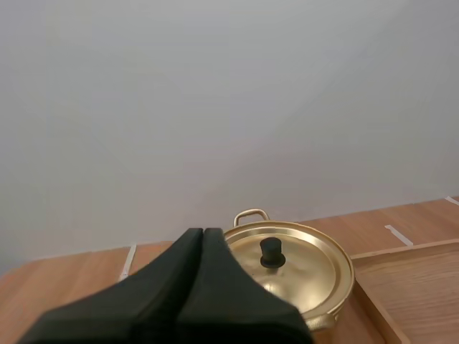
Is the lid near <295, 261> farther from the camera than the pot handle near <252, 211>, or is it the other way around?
the pot handle

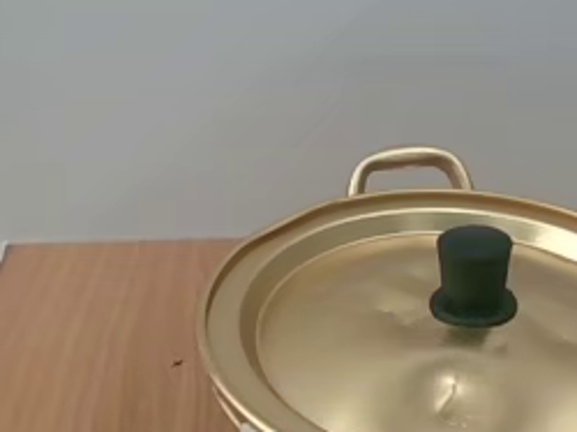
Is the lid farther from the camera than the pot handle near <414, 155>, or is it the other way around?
the pot handle

